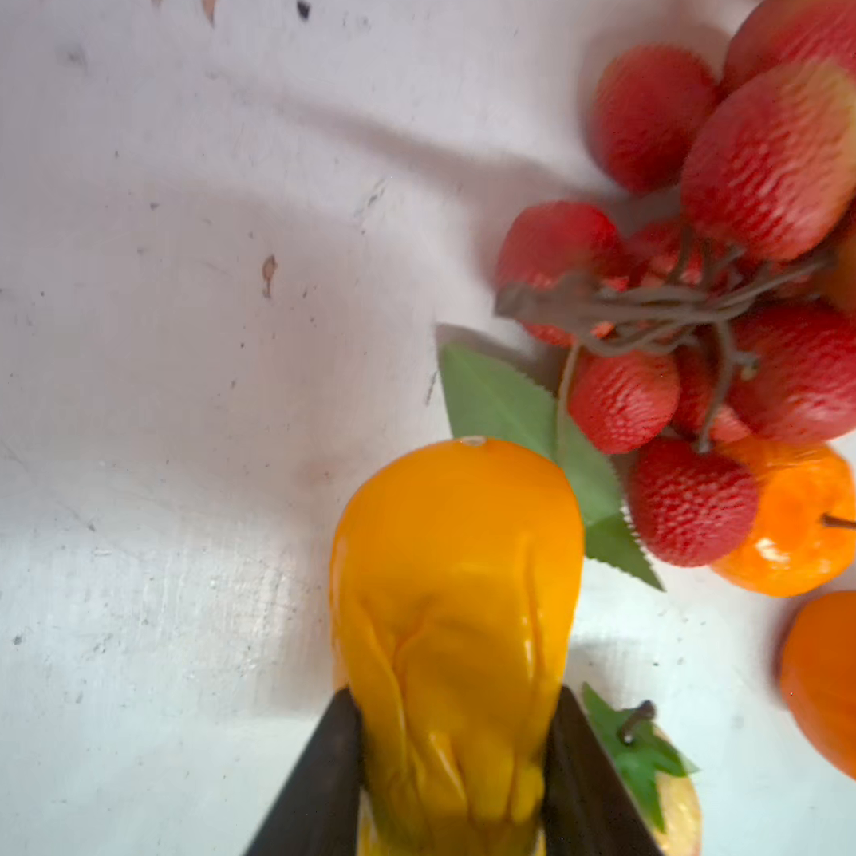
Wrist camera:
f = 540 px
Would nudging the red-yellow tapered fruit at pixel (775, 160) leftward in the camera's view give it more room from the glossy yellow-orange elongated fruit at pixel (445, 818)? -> No
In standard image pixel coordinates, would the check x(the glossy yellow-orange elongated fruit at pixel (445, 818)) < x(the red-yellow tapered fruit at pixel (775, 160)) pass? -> Yes
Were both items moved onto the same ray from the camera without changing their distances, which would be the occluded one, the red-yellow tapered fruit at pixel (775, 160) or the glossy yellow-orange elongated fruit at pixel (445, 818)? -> The red-yellow tapered fruit
